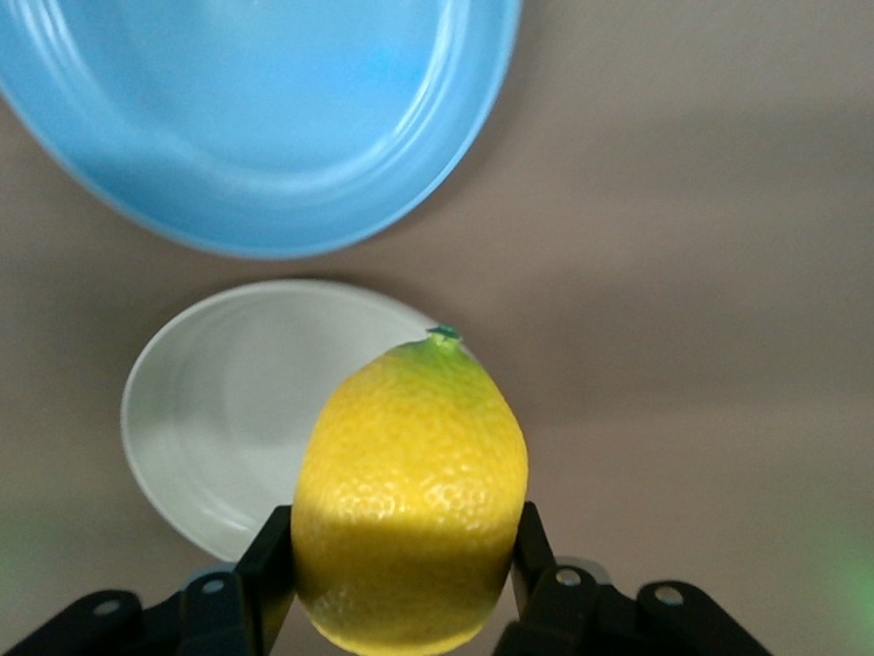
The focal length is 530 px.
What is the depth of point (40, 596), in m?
0.373
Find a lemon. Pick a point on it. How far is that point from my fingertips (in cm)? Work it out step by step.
Where the fingertips would meet: at (405, 522), depth ≈ 16.4 cm
Lemon: at (414, 479), depth ≈ 12.4 cm
Ahead = object depth - fingertip depth = 12.4 - 16.4 = -4.0 cm
Right of the fingertips ≈ 0.5 cm
Down from the fingertips ≈ -2.5 cm
Total distance = √(ahead² + right² + down²) = √((-4.0)² + 0.5² + (-2.5)²) = 4.7 cm
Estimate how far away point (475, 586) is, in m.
0.128
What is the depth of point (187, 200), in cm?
22.9
